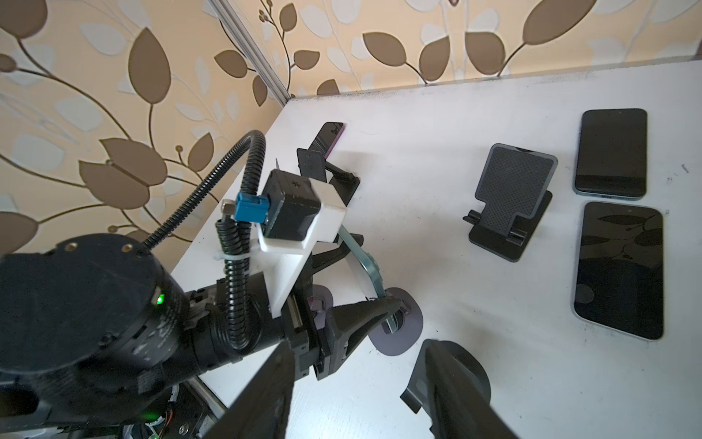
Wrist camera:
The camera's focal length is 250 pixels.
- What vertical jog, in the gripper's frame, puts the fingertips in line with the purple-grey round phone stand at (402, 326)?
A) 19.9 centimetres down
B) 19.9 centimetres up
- A
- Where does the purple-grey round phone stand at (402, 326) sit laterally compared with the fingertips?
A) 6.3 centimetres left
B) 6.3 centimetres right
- B
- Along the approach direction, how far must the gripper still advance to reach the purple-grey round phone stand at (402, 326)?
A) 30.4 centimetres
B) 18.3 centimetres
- B
